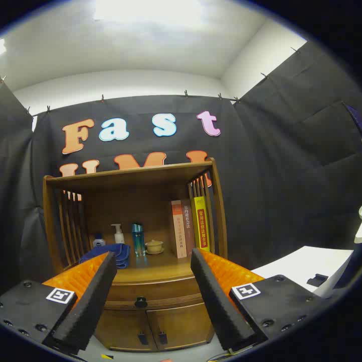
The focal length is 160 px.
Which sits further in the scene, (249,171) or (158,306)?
(249,171)

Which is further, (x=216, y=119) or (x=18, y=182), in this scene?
(x=216, y=119)

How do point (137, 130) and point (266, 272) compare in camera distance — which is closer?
point (266, 272)

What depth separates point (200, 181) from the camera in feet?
2.151

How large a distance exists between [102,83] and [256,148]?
212.8cm

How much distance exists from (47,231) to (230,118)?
1.712 m

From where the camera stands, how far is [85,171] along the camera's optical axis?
3.426ft

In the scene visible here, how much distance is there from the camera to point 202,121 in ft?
4.580

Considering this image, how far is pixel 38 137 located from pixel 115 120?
2.458 feet

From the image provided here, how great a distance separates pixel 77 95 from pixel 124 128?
117.1 cm

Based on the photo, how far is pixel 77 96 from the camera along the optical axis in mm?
1516

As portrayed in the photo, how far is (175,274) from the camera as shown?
448 millimetres

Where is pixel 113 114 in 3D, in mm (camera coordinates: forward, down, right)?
(1262, -692, -569)

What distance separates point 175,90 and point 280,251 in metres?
2.318

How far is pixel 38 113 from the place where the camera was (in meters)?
1.079

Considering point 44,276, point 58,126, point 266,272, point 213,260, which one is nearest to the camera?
point 213,260

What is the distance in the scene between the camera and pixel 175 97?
147.7cm

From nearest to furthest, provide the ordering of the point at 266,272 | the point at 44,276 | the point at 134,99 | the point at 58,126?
the point at 266,272
the point at 44,276
the point at 58,126
the point at 134,99

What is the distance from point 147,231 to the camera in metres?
0.768

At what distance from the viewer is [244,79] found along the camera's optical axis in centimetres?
189.4

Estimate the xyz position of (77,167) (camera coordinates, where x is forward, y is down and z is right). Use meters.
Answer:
(1.037, -0.123, -0.756)

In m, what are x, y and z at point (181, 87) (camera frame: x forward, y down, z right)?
(2.014, -1.531, 0.076)

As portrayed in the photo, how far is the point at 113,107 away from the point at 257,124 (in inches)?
54.09
